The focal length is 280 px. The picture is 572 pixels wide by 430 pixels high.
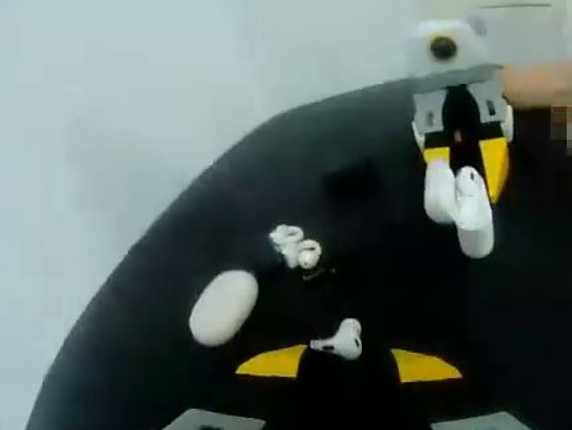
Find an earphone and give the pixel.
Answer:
(342, 340)

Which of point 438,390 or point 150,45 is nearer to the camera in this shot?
point 438,390

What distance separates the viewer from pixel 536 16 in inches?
12.90

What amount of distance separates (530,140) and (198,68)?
70.9 cm

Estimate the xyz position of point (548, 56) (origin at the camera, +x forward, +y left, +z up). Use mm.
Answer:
(369, -601, 405)

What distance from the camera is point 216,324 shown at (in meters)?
0.176

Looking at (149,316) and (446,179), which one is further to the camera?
(149,316)

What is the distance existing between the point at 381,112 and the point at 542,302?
404 mm

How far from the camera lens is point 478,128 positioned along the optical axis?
0.551 feet

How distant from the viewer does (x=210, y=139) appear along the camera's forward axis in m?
0.680

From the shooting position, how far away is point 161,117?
570 mm

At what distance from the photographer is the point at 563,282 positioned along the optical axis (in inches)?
3.51

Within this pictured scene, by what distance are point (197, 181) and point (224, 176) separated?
0.120 meters

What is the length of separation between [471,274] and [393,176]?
0.141 m

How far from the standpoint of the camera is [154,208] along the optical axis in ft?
1.865

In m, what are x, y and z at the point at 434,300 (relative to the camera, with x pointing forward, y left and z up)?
(0.133, -0.079, -0.047)

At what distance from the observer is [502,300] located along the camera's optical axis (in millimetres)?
108

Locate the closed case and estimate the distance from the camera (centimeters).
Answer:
[222, 306], 18.4 centimeters

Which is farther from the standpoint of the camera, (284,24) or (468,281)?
(284,24)
